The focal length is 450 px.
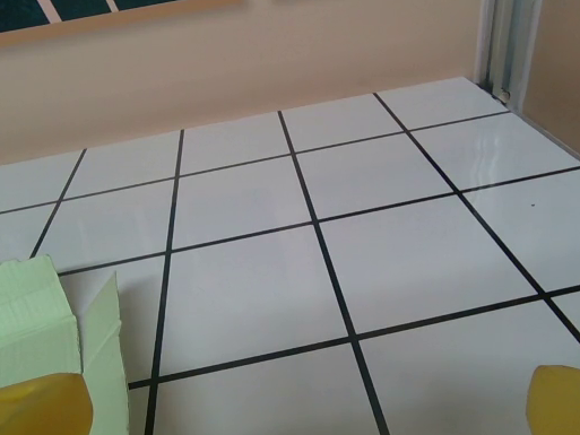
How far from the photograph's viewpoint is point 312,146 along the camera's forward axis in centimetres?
38.8

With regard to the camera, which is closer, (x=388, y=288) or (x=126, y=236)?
(x=388, y=288)

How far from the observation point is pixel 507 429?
17.3cm

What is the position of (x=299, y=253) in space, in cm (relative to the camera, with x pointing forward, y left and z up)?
(27.8, -0.6, -2.3)

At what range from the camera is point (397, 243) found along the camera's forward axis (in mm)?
272

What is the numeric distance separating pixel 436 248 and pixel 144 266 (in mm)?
184

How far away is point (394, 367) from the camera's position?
203mm

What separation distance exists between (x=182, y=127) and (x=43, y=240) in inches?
7.86

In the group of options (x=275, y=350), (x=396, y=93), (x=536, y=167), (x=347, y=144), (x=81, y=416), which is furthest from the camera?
(x=396, y=93)

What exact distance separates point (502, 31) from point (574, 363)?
1.242 feet

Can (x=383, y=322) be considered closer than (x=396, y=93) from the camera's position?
Yes

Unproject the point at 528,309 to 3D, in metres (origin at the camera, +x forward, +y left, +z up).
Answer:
(0.218, -0.119, -0.046)

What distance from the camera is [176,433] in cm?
19.3

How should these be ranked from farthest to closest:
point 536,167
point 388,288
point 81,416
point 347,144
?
point 347,144 > point 536,167 > point 388,288 > point 81,416

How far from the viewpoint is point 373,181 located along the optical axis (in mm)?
330

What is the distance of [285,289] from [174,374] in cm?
7.4

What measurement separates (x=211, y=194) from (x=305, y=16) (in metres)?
0.217

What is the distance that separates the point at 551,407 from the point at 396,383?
0.393 ft

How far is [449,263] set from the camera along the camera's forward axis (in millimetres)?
252

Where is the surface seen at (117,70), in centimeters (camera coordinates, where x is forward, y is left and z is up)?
(44.7, 17.2, 14.6)

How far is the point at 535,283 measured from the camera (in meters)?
0.231

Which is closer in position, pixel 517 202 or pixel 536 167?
pixel 517 202

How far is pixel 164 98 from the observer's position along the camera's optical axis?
0.466 m
